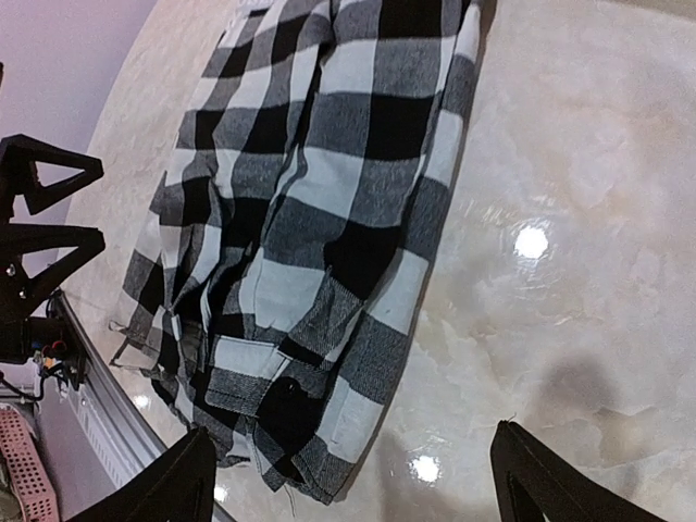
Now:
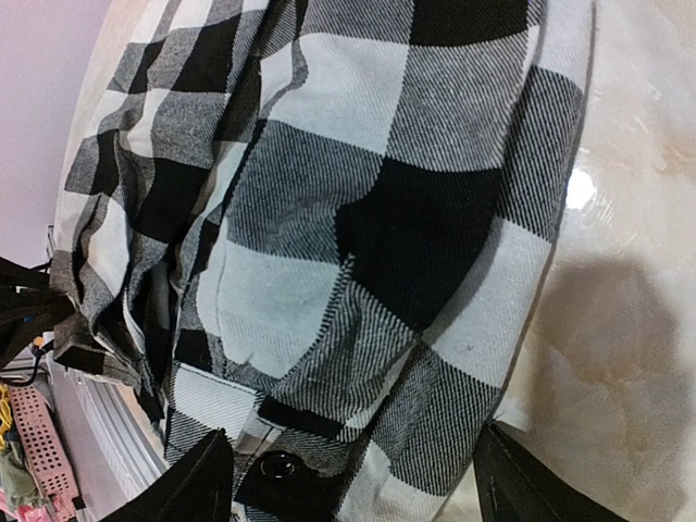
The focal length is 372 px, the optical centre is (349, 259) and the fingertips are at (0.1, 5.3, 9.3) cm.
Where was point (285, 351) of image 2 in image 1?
[294, 316]
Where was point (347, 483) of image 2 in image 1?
[324, 403]
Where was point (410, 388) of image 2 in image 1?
[359, 339]
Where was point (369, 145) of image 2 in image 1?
[340, 213]
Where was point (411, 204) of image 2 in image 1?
[360, 242]
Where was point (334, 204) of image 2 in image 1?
[322, 242]
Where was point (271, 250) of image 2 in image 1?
[290, 263]
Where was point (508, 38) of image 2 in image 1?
[412, 159]
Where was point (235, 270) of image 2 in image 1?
[268, 274]
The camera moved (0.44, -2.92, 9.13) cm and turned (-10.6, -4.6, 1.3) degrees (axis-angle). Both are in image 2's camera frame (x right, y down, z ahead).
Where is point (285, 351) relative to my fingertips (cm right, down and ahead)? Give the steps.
Match in image 1: (294, 316)
Lens distortion: small
With the camera's turn undone = (294, 316) rotated by (10.6, 4.6, -1.3) degrees = (325, 247)
Disparity in y = 247 − 351 = -104 px
Pixels from centre = 247 − 259 = -12 px
Depth = (focal length × move down − pixels from centre × move ahead) ÷ disparity = (372 × (-2.92) − (-12) × 9.13) ÷ (-104) = (-1086.24 − (-109.56)) ÷ (-104) = -976.68 ÷ (-104) = 9.4 cm
Right of the camera = (x − centre x) × depth ÷ focal length = (285 − 349) × 9.4 ÷ 372 = -1.6 cm
Down from the camera = (y − centre y) × depth ÷ focal length = (351 − 259) × 9.4 ÷ 372 = 2.3 cm
Offset = (right, down, depth) − fingertips = (-1.6, 2.3, 9.4) − (0.1, 5.3, 9.3) = (-1.7, -3.0, 0.1) cm
If I closed now, would that point be between the fingertips? no
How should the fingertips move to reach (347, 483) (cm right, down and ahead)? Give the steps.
Match in image 1: (324, 403)
Lens distortion: too large to triangulate
Depth ≈ 10.5 cm
Right of the camera ≈ -0.1 cm
Down from the camera ≈ 7.2 cm
Offset = (right, down, depth) − fingertips = (-0.1, 7.2, 10.5) − (0.1, 5.3, 9.3) = (-0.2, 1.9, 1.2) cm
If I closed now, would that point be between the fingertips? no
